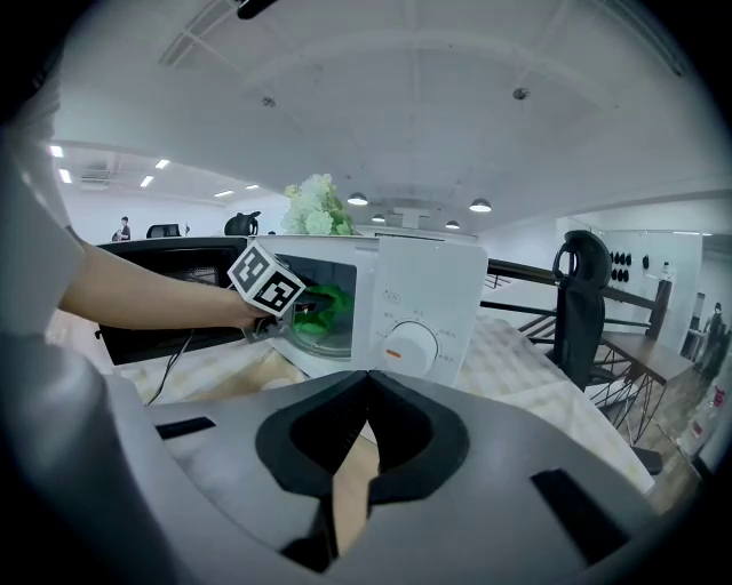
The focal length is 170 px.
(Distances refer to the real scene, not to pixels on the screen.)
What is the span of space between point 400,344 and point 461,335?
43mm

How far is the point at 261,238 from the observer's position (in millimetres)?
300

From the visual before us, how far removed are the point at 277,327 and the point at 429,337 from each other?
0.808 feet

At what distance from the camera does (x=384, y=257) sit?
0.132 meters

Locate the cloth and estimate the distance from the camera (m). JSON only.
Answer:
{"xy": [323, 307], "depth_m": 0.342}

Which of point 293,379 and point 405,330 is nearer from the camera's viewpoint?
point 405,330

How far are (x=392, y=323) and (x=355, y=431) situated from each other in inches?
3.19

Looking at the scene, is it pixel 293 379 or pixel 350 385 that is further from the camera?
pixel 293 379

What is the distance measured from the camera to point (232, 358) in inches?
11.89

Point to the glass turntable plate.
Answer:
(318,342)

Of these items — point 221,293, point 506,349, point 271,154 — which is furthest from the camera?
point 271,154

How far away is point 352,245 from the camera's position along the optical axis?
0.187m

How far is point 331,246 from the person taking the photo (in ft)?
0.667

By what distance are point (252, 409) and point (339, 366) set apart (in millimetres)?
253

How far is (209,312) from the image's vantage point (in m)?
0.192

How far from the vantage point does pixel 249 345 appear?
35.1cm

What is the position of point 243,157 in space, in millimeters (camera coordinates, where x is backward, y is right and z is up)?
(-2493, -2494, 2596)

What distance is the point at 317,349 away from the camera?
0.319m

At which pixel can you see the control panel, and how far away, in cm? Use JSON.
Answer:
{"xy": [414, 301], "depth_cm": 12.3}

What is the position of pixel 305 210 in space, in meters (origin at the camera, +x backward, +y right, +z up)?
(-0.277, -0.109, 0.133)
